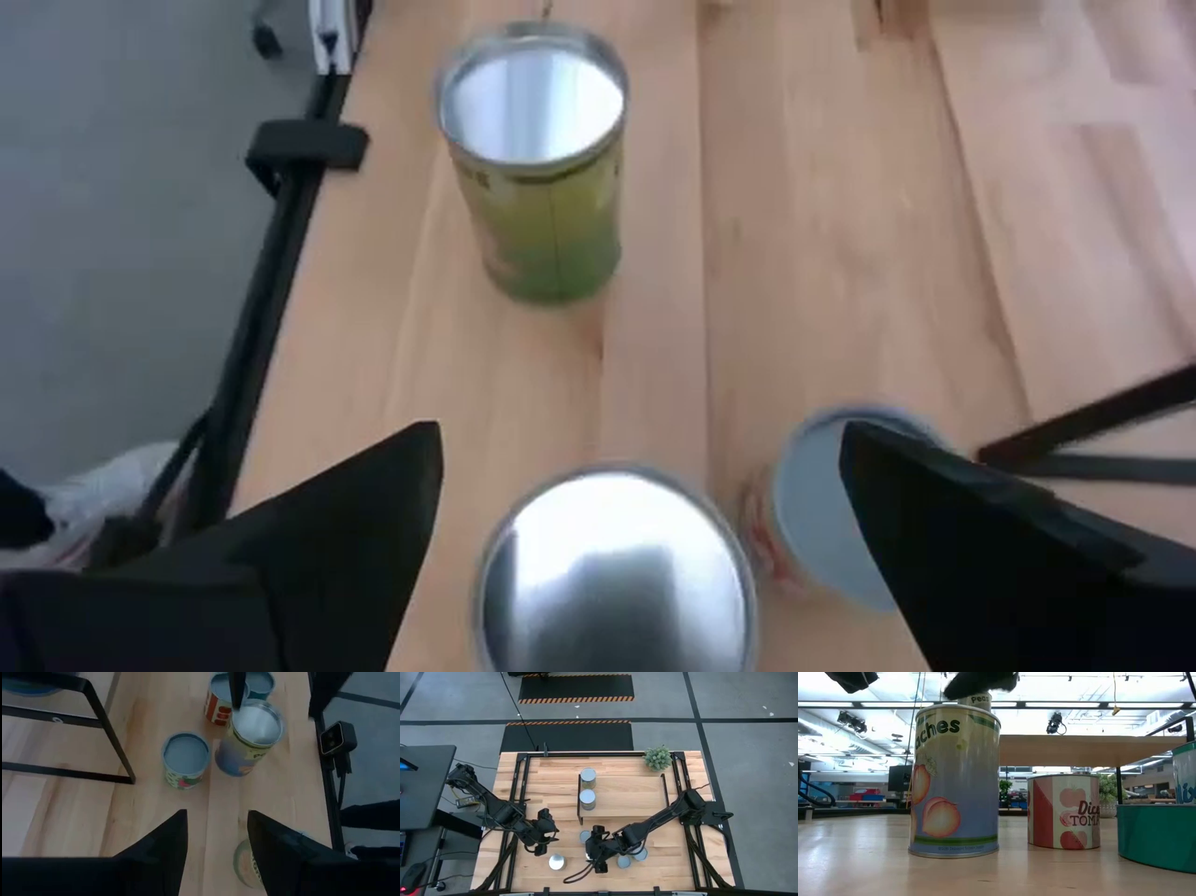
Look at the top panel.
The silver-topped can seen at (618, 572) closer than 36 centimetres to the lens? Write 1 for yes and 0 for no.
1
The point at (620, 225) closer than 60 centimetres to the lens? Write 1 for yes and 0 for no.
1
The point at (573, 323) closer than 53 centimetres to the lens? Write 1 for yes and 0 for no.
1
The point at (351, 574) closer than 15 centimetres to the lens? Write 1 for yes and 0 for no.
1
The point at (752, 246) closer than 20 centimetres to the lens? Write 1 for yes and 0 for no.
0
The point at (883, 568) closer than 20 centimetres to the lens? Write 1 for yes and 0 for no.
1
